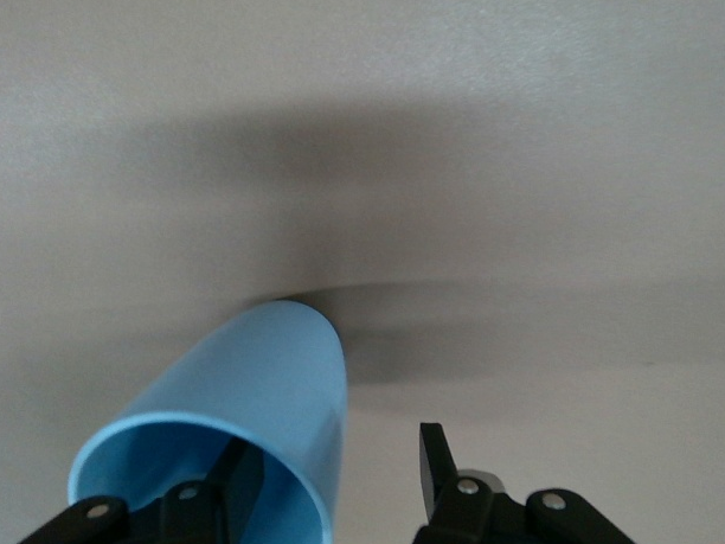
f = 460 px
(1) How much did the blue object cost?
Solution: The photo doesn't show a price, so I can't tell what it cost.
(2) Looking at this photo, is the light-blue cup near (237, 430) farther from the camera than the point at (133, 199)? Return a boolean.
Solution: false
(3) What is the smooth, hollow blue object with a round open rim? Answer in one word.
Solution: Cup
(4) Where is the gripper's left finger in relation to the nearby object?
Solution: The left finger reaches inside the open end of the blue cup.
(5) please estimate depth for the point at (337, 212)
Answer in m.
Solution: ~0.206 m
